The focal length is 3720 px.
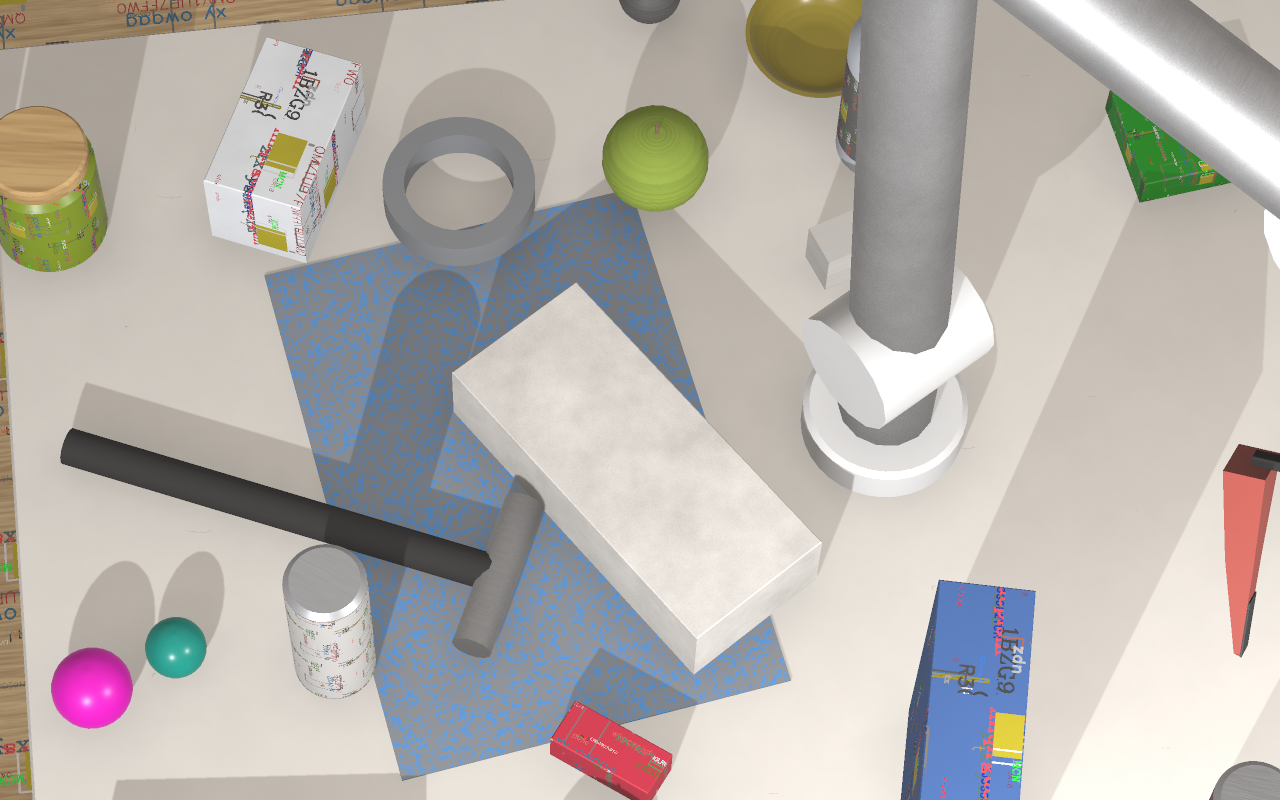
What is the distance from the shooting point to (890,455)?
8.110 feet

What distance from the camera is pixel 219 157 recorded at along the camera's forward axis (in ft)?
8.254

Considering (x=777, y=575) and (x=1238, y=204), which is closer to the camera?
(x=777, y=575)

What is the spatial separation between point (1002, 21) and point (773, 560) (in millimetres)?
490

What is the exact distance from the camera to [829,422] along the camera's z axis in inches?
97.72

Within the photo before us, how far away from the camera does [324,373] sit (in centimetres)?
252.8

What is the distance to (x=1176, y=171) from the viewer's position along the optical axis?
2.586m

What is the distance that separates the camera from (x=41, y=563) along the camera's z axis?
2.461 metres

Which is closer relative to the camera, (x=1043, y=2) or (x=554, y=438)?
(x=1043, y=2)

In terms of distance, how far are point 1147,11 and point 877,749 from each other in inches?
24.37

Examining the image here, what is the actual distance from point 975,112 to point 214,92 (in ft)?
1.767

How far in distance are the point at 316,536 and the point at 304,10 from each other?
3.694 ft

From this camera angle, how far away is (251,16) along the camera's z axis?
11.406 feet

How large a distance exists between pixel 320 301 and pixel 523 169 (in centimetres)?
16.8

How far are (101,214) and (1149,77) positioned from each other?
843 millimetres

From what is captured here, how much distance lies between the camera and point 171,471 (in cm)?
246.4

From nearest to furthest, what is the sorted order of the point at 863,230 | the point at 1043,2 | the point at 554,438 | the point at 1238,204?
the point at 1043,2 → the point at 863,230 → the point at 554,438 → the point at 1238,204

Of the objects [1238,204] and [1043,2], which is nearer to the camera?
[1043,2]

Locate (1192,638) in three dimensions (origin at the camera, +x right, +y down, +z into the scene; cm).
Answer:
(36.5, 15.7, 245.5)

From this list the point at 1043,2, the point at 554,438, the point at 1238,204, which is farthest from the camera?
the point at 1238,204

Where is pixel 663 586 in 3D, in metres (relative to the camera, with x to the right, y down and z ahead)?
(0.015, 0.120, 2.396)

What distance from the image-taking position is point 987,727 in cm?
219.8

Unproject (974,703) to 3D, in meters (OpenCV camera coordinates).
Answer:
(0.198, 0.180, 2.205)
